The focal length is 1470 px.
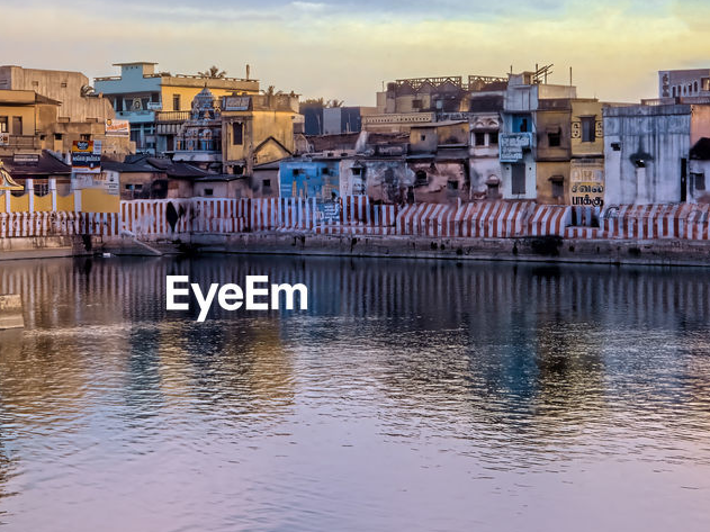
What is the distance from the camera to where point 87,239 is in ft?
221

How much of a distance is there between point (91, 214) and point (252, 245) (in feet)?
25.9

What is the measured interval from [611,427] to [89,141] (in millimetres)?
56823

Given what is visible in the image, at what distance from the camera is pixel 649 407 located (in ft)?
78.0

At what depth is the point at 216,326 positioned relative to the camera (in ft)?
121

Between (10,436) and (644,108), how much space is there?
152 ft

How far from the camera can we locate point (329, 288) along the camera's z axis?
157ft

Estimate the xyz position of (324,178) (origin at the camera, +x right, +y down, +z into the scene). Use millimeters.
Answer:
(-1565, -4516, 75899)

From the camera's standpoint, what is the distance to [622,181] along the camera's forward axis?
211ft

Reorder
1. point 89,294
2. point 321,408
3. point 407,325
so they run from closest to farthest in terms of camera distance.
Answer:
1. point 321,408
2. point 407,325
3. point 89,294

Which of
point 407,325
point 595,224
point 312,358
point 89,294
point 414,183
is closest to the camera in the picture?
point 312,358

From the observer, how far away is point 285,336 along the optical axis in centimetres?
3434

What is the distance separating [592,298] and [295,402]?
1988cm

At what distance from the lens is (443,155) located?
71.5m

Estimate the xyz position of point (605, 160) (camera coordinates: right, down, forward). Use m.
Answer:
(11.11, -4.68, 65.34)

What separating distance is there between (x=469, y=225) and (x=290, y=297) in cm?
2000

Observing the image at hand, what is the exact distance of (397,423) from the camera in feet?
74.1

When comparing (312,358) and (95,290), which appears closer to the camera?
(312,358)

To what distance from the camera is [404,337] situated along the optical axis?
33.5 meters

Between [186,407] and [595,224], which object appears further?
[595,224]

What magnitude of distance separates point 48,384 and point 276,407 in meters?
4.97

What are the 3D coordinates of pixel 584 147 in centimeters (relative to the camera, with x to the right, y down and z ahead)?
(1140, -586, 7330)

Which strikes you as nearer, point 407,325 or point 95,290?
point 407,325
